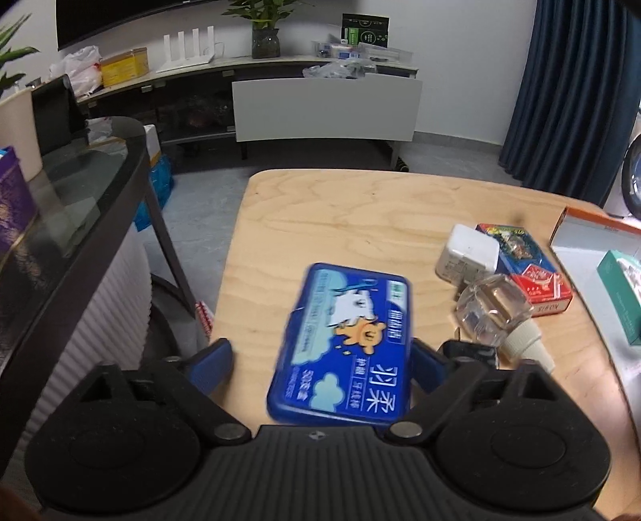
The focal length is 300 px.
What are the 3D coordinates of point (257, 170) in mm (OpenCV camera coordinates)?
(-240, -403, 1107)

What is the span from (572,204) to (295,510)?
0.51 metres

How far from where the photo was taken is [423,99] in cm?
124.3

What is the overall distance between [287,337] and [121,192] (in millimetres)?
160

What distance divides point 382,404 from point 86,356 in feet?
0.82

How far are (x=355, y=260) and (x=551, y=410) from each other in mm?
171

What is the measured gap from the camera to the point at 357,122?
2.870ft

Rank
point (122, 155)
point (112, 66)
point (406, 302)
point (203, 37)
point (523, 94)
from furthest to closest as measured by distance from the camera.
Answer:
point (523, 94) > point (203, 37) > point (112, 66) > point (122, 155) > point (406, 302)

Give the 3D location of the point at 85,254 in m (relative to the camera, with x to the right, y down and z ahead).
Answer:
(-0.138, -0.011, 0.136)

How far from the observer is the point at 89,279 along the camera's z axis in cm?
14.2

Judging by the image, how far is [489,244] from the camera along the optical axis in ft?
0.64

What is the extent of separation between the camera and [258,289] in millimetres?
193

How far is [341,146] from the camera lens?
1297 mm

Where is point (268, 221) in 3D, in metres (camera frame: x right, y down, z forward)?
(-0.043, -0.044, 0.246)

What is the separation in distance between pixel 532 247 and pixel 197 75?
1.07m

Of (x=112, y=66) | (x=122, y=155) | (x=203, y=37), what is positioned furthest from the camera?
(x=203, y=37)

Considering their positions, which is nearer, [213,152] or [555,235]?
[555,235]

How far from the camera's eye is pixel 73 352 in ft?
0.59

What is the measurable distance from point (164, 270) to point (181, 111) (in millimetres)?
621

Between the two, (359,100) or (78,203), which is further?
(359,100)

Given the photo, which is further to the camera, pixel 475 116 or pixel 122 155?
pixel 475 116

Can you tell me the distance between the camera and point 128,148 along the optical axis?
234 millimetres

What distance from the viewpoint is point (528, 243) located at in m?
0.21
